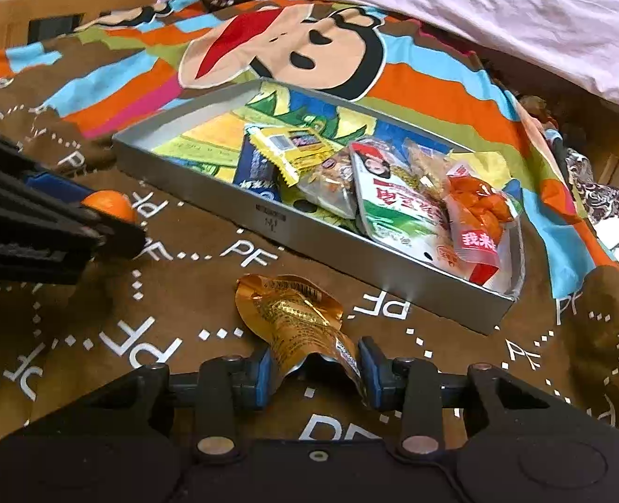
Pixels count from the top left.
Query: Give me the range from the camera to the gold foil snack packet @ (298, 319). Reply in plain English.
Result: The depth of the gold foil snack packet @ (298, 319) is 13.6 cm.
Query: depth check: the spot at pixel (474, 95) beyond the spot at pixel (402, 17)?
Result: no
Query: Is it more than 50 cm from the camera to the spot at pixel (207, 298)?
Result: no
Query: Work out how far the spot at pixel (207, 298) is from the spot at pixel (213, 382). Reply in plain English.
Result: Between the spot at pixel (207, 298) and the spot at pixel (213, 382), the distance is 11.1 cm.
Query: How far is the spot at pixel (213, 382) from me, looking through this camera? Reply in plain English.
Result: The z-distance from the camera to the spot at pixel (213, 382) is 8.1 cm.
Query: Looking at this photo, is the spot at pixel (233, 176) farther from the camera than the spot at pixel (564, 140)?
Result: no
Query: Is distance camera to the spot at pixel (229, 232) smaller than 10 cm?
Result: no
